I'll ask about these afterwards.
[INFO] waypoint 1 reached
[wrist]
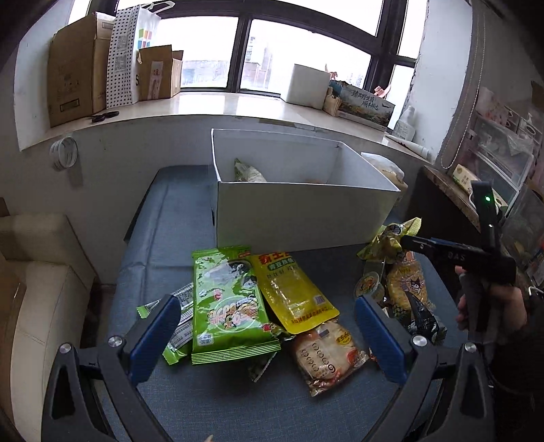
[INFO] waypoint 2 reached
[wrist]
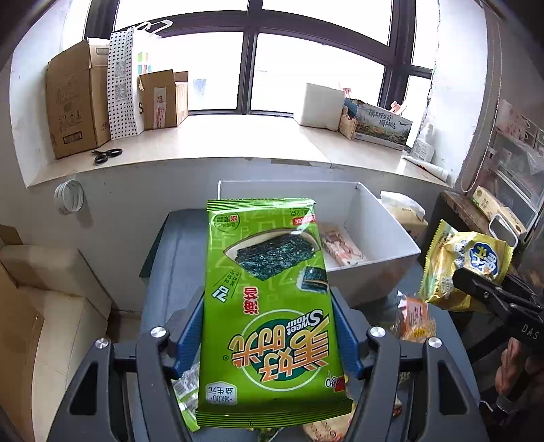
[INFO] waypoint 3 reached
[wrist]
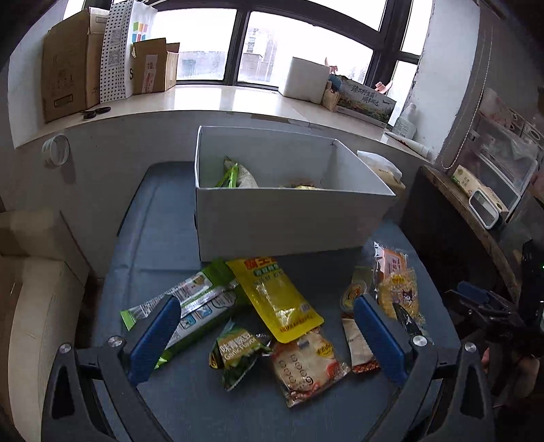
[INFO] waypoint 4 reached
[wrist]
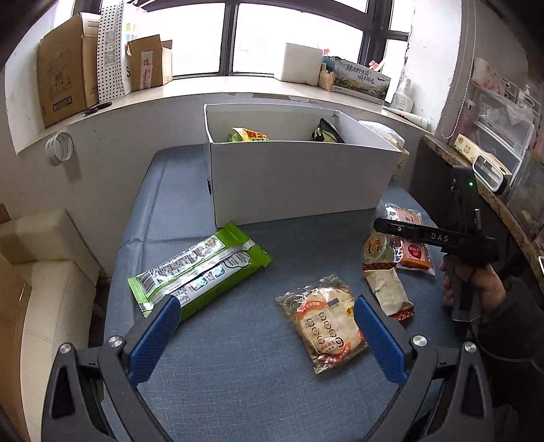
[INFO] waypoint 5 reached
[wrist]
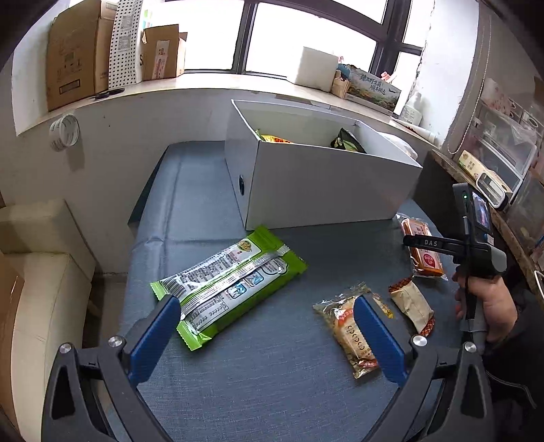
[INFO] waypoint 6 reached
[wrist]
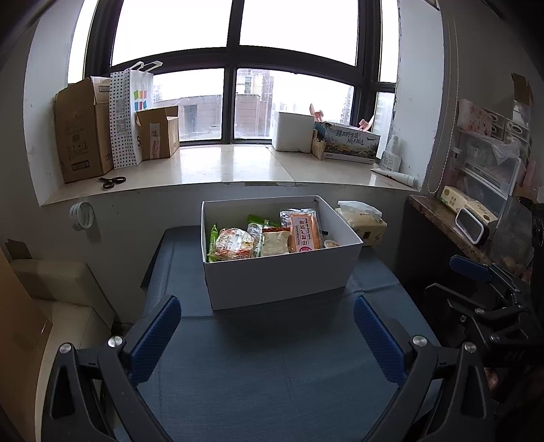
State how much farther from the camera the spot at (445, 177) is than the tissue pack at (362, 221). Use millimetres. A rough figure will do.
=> 104 millimetres.
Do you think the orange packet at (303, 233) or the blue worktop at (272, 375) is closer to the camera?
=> The blue worktop.
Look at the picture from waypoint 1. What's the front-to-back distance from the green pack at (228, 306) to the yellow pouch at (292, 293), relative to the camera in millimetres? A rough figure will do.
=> 43 millimetres.
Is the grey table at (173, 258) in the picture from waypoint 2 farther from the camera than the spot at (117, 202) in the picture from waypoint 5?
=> Nope.
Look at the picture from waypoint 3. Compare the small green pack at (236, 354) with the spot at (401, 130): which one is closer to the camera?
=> The small green pack at (236, 354).
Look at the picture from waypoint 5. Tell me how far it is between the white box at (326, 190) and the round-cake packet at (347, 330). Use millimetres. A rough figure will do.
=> 164 millimetres.
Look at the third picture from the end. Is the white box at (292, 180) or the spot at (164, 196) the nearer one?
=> The white box at (292, 180).
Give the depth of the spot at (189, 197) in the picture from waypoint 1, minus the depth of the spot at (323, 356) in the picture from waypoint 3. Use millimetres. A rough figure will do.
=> 186 millimetres.
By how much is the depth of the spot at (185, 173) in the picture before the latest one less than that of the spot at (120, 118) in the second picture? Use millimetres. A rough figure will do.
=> 162 millimetres.
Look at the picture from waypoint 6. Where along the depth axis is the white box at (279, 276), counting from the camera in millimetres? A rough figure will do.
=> 346 millimetres.
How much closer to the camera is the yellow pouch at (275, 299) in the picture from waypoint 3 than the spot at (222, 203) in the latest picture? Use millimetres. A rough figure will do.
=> 243 millimetres.
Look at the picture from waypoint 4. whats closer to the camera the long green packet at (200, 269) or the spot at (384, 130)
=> The long green packet at (200, 269).
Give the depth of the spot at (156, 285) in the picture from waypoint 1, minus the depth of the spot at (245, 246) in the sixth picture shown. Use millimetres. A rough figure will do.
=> -156 millimetres.
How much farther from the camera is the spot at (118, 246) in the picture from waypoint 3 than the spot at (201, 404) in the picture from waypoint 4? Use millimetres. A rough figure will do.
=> 138 millimetres.
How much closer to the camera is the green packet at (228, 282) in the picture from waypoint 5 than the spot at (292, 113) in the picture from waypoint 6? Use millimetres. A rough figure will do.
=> 629 millimetres.
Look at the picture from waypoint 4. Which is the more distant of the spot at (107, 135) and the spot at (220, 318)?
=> The spot at (107, 135).
